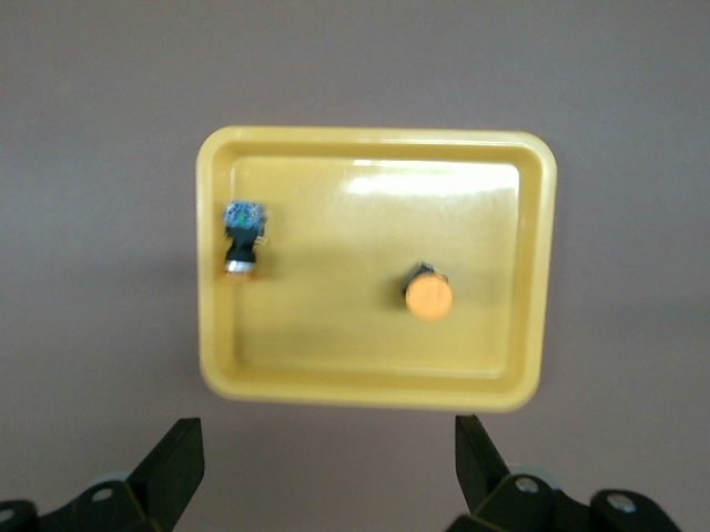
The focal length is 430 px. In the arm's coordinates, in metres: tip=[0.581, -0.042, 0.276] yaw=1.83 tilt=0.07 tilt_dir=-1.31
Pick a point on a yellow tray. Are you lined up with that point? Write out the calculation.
Yellow tray: pixel (366, 204)
Spot straight below the gripper: (363, 294)
Gap right in the image ≈ 0.004 m
Gap up in the image ≈ 0.091 m
Image right, in the arm's axes = (cos(yaw), sin(yaw)) = (cos(1.83), sin(1.83)) = (-0.256, 0.967)
Image up, in the arm's axes = (-sin(yaw), cos(yaw)) = (-0.967, -0.256)
Move = gap right * image right + gap up * image up = 0.004 * (-0.256, 0.967) + 0.091 * (-0.967, -0.256) = (-0.089, -0.019) m
New position = tip + move = (0.581, -0.042) + (-0.089, -0.019) = (0.492, -0.061) m
Length of the move = sqrt((-0.089)^2 + (-0.019)^2) = 0.091 m
Lined up (within 0.02 m)? 0.091 >= 0.02, so no
